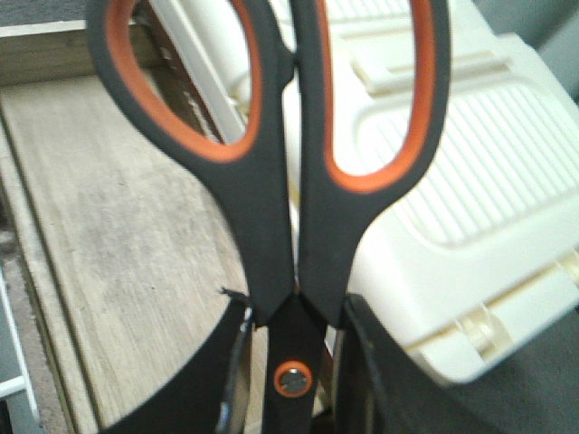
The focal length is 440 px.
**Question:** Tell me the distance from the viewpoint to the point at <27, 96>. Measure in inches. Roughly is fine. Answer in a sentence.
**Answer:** From where the picture was taken, the point at <27, 96> is about 14 inches away.

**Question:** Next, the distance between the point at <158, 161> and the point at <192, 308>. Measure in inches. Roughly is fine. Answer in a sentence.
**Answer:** The distance separating the point at <158, 161> and the point at <192, 308> is roughly 5 inches.

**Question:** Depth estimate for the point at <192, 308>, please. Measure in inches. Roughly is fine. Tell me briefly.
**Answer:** The point at <192, 308> is at a depth of 12 inches.

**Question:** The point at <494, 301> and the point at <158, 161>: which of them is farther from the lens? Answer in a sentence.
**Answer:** Looking at the point at <494, 301> and the point at <158, 161>, the one further back is the point at <158, 161>.

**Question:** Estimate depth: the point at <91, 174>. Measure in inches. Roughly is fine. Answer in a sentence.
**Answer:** The distance between the lens and the point at <91, 174> is 13 inches.

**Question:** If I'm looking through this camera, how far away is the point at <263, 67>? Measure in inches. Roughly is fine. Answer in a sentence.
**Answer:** As far as I can tell, the point at <263, 67> is 4 inches from the camera.

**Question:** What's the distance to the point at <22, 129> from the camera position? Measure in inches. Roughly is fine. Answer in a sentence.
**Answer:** The point at <22, 129> appears at a camera distance of 13 inches.

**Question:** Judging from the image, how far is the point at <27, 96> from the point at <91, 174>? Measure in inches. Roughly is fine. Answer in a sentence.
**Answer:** The distance separating the point at <27, 96> and the point at <91, 174> is roughly 3 inches.

